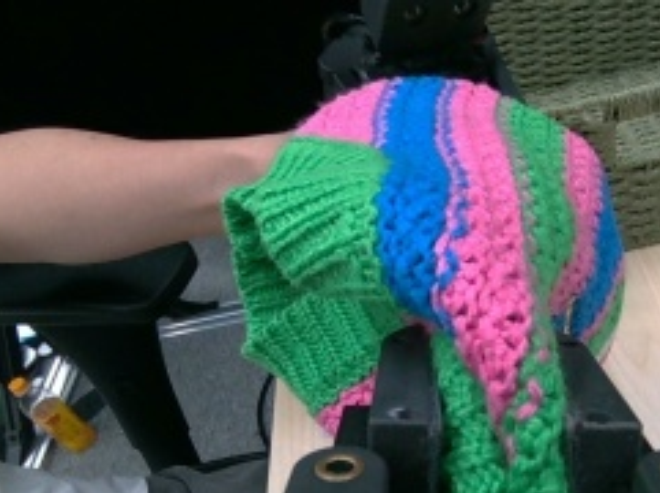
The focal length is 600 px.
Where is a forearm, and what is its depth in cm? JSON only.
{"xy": [58, 195], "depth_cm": 37.9}
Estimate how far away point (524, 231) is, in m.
0.094
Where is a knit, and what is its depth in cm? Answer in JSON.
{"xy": [425, 217], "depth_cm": 9.0}
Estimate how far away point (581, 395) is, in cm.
8.3
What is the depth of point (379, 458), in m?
0.072
